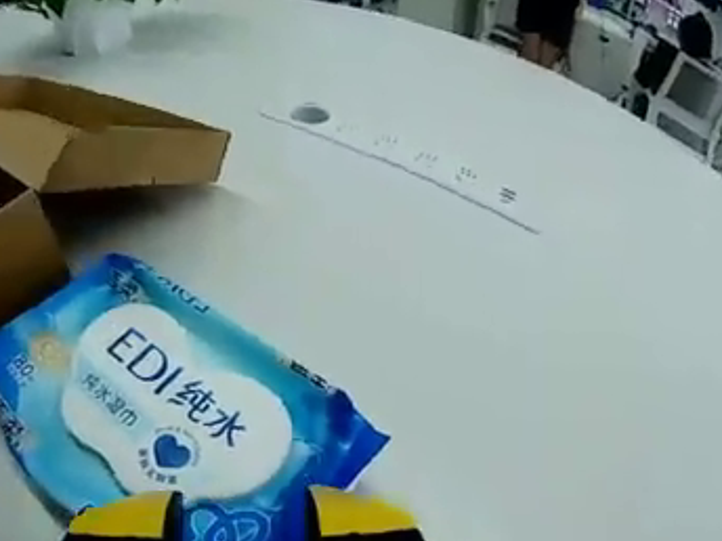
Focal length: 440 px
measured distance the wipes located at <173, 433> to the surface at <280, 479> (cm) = 4.8
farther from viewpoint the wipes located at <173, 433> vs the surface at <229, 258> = surface at <229, 258>
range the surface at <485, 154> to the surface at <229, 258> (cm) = 29.9
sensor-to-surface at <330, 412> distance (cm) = 17.9
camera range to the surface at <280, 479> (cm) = 15.7
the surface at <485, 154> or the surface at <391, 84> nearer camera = surface at <485, 154>
